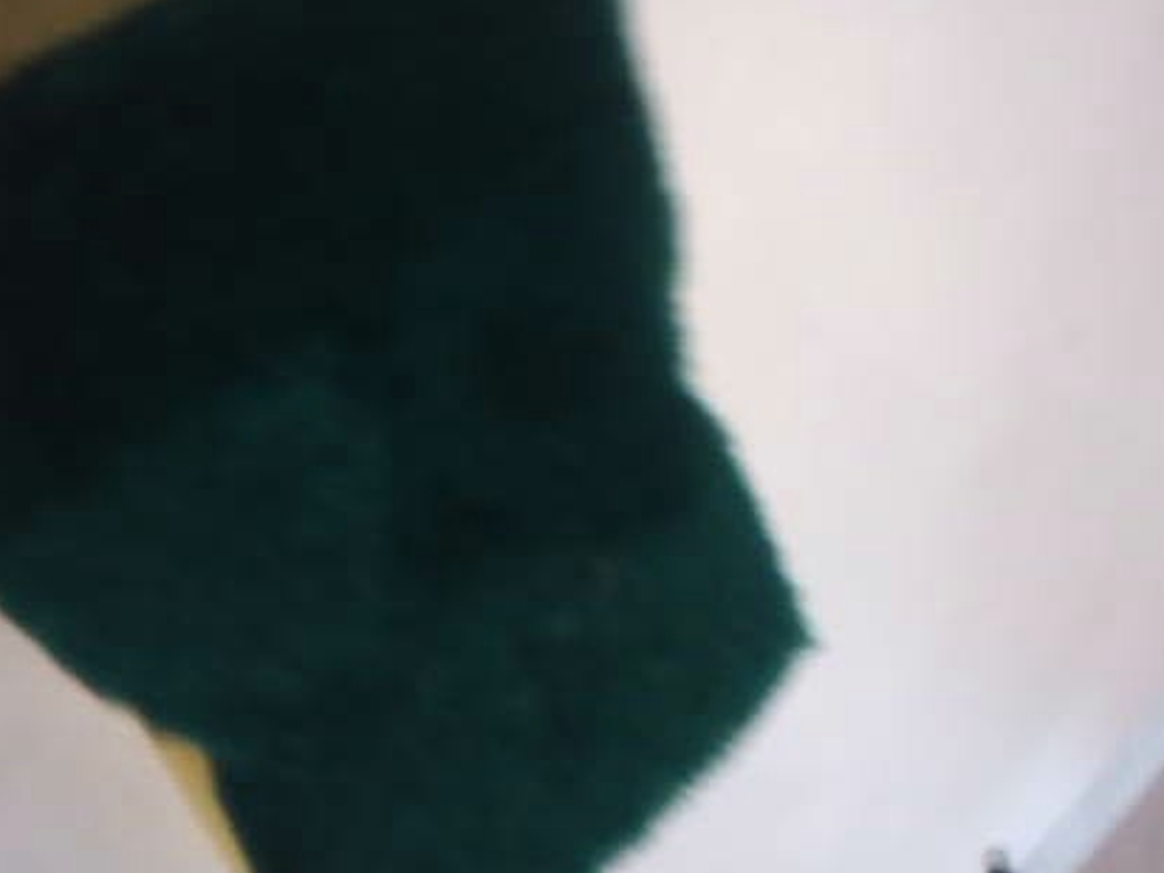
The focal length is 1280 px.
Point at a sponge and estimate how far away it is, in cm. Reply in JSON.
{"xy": [218, 255], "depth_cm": 9.4}
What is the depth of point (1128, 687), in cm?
31.3
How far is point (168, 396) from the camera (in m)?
0.094
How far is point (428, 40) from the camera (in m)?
0.099
